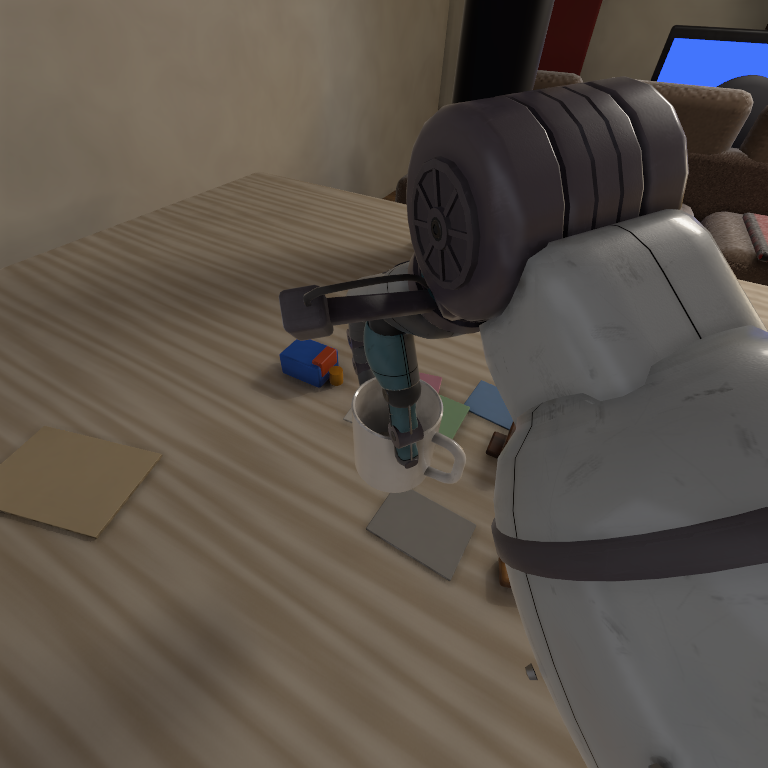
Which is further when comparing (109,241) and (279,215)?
(279,215)

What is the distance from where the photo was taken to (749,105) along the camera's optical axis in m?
1.985

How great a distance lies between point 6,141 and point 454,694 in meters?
2.121

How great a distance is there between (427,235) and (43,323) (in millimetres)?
1030

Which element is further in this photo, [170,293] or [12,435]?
[170,293]

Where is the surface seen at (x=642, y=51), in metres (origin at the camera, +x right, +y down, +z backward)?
(2.292, -2.948, -3.488)

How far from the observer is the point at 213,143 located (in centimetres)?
214.6

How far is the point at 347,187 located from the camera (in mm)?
3435

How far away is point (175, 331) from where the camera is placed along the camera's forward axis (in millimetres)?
855

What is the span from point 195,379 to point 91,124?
1616mm

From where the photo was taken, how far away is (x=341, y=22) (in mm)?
2684

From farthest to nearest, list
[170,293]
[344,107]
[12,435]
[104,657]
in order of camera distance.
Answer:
[344,107]
[170,293]
[12,435]
[104,657]

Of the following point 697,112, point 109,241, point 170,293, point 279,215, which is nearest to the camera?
point 170,293

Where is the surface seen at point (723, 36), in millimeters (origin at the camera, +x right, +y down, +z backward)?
(2054, -2102, -2380)

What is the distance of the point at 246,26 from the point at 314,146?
0.839m

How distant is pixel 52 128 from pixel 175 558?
1870mm

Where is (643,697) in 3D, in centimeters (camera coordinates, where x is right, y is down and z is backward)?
(6.2, 7.5, -9.4)

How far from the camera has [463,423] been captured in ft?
2.283

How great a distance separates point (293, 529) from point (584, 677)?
489 mm

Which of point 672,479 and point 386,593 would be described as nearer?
point 672,479

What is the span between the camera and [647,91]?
0.139 meters

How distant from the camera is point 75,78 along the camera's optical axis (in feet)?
5.009

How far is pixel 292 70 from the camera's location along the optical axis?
8.049 ft
